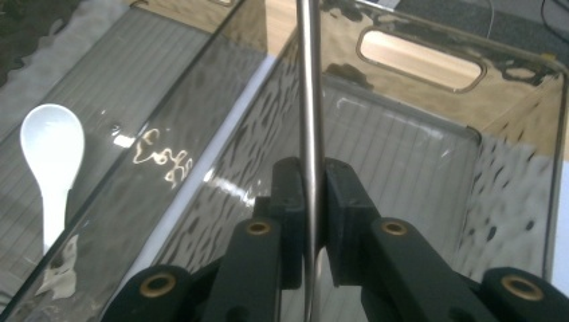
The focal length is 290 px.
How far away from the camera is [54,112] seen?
0.209 m

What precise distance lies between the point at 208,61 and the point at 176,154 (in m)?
0.063

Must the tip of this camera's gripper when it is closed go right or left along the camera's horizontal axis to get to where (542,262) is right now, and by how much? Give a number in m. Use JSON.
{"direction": "right", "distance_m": 0.104}

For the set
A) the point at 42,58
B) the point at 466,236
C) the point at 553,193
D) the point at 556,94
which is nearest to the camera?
the point at 553,193

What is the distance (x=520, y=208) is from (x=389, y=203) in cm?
7.6

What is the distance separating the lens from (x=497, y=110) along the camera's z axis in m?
0.205

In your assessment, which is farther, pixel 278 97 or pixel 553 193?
pixel 278 97

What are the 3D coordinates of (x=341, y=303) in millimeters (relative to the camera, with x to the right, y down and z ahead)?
(37, 92, 186)

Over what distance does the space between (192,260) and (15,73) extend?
0.202 meters

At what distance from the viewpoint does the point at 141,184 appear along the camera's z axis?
166 millimetres

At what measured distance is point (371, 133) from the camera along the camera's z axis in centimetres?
23.4

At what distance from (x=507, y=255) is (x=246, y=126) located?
0.151 m

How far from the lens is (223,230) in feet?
0.624

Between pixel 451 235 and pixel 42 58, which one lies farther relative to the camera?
pixel 42 58

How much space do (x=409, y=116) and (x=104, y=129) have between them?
0.249 metres

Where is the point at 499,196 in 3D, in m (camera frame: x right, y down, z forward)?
(0.131, 0.022, 0.176)

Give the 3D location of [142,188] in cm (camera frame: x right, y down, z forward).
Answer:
(-8.2, 1.6, 16.9)

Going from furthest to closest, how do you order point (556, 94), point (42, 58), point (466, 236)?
point (42, 58) → point (466, 236) → point (556, 94)

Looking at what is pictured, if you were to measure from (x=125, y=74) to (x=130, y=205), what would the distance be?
5.67 inches

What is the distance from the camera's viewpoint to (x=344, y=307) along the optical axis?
185 millimetres

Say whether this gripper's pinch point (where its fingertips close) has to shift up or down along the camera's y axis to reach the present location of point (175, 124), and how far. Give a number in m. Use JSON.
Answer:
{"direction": "up", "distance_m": 0.029}

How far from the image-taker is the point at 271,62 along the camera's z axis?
26.1 cm

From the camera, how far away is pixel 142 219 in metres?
0.182

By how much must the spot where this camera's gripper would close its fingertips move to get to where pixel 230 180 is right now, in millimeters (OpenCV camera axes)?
(-40, 5, 56)

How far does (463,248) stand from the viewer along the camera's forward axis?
0.193 m

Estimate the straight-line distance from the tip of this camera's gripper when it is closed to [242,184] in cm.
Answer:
8.8

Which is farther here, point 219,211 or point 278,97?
point 278,97
